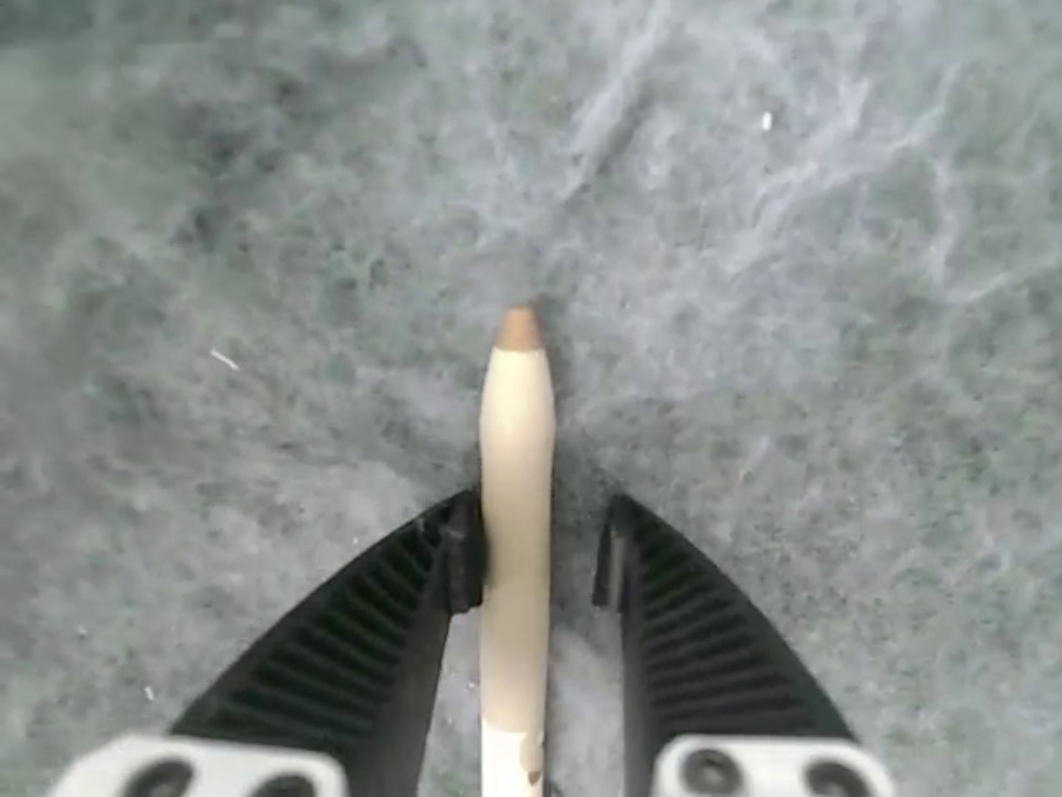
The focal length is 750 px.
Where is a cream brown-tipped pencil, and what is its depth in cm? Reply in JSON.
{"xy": [516, 417], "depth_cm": 11.7}
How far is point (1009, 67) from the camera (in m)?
0.108
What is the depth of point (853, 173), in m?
0.112
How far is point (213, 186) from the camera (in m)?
0.113
